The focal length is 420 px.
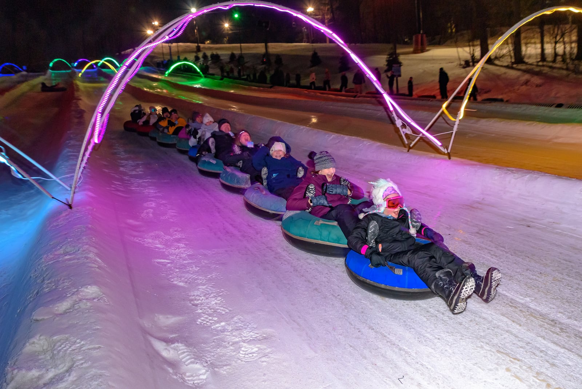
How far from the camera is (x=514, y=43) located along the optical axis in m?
22.3

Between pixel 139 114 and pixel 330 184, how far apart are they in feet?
39.6

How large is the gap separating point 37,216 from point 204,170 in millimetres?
3138

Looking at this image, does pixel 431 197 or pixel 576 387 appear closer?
pixel 576 387

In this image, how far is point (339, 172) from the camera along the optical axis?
8.81m

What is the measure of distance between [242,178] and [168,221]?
62.6 inches

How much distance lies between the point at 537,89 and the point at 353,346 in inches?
759

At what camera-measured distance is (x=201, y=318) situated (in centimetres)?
400

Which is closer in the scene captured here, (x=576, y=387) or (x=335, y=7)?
(x=576, y=387)

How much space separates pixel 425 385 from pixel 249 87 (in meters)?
30.3

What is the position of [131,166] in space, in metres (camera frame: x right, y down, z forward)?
(-4.01, -0.71, 10.61)

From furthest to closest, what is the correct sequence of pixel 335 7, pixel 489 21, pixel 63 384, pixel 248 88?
pixel 335 7 > pixel 248 88 > pixel 489 21 > pixel 63 384

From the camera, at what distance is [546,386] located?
9.74 ft

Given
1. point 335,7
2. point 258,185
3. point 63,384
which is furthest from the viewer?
point 335,7

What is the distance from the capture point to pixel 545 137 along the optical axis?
10383mm

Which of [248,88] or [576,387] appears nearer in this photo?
[576,387]

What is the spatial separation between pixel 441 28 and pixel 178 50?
38.6 m

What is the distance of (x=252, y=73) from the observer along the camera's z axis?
4097cm

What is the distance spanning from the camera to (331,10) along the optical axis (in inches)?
2195

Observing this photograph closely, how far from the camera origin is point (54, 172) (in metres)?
9.65

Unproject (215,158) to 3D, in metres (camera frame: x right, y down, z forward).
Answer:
(-1.59, -0.75, 8.92)

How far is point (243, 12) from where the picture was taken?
75.8m

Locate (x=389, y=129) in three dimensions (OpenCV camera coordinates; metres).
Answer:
(2.96, -1.97, 12.77)
